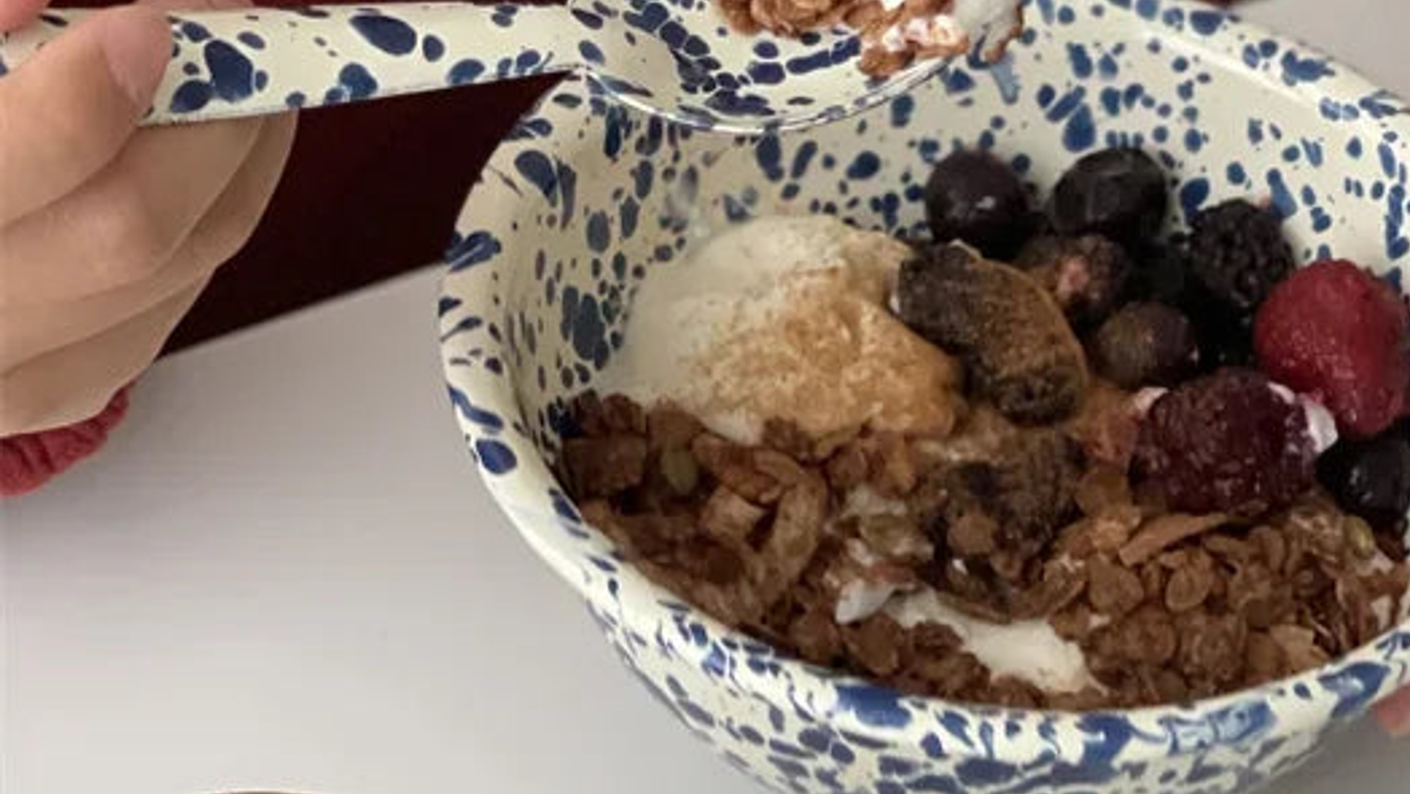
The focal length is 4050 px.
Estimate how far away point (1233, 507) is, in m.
0.580
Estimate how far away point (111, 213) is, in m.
0.541
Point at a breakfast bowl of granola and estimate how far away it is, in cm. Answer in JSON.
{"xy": [1013, 410], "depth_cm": 59.8}
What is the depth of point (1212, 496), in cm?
57.9
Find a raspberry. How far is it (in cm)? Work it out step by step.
Pixel: (1341, 343)
Endpoints: (1290, 278), (1400, 415)
Apparent span = sqrt((1400 - 1290)^2 + (415 - 278)^2) = 176 px
True span: about 2.6 cm
Depth = focal length * true span / apparent span = 4050 * 2.6 / 176 = 59.8 cm
